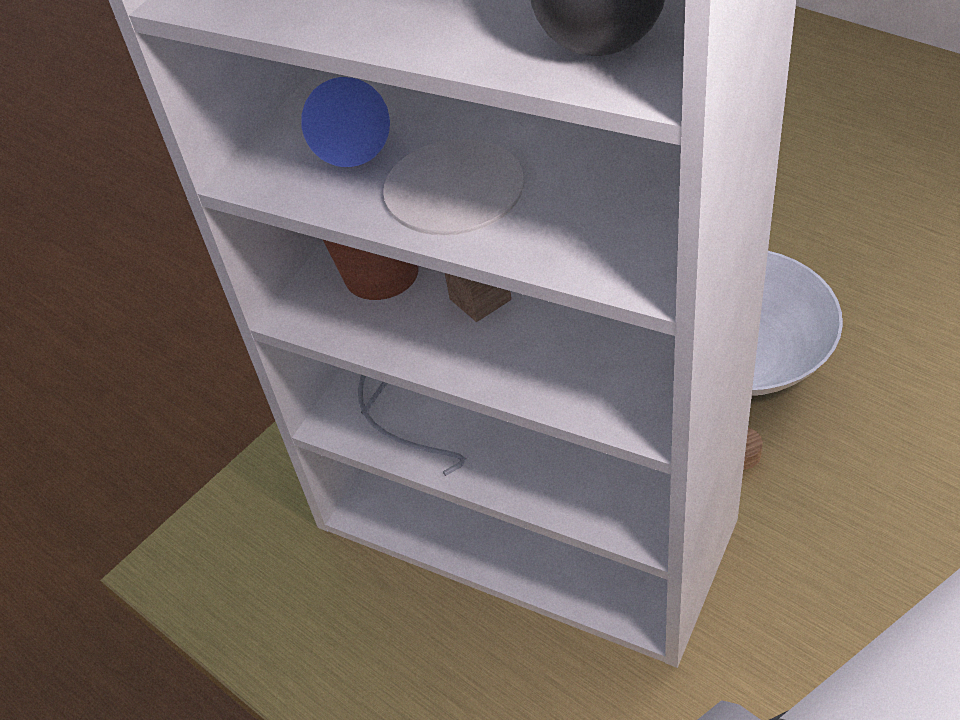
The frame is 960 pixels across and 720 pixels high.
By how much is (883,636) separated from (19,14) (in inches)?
150.38

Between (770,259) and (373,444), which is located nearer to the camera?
(373,444)

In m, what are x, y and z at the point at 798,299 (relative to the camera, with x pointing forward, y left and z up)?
(1.125, -0.321, 0.061)

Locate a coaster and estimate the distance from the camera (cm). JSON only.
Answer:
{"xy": [453, 187], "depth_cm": 70.2}

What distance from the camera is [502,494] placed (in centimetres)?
86.7

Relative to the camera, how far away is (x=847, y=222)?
1.23 metres

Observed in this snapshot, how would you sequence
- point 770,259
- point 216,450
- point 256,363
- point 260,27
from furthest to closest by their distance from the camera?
point 216,450 > point 770,259 > point 256,363 > point 260,27

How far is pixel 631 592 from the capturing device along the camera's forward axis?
946mm

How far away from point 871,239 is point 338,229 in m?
0.73

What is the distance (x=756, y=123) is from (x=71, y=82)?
309.3 centimetres

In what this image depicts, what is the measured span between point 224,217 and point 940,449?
2.207 ft

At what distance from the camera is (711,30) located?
0.47 metres

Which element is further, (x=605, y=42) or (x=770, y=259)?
(x=770, y=259)

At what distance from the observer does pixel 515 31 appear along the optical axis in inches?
22.83

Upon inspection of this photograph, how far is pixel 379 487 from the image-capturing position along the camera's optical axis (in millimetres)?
1047

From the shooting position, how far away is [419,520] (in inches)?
40.07

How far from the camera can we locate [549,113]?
0.54 metres

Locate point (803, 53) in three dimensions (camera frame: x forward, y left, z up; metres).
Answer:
(1.445, -0.419, 0.397)
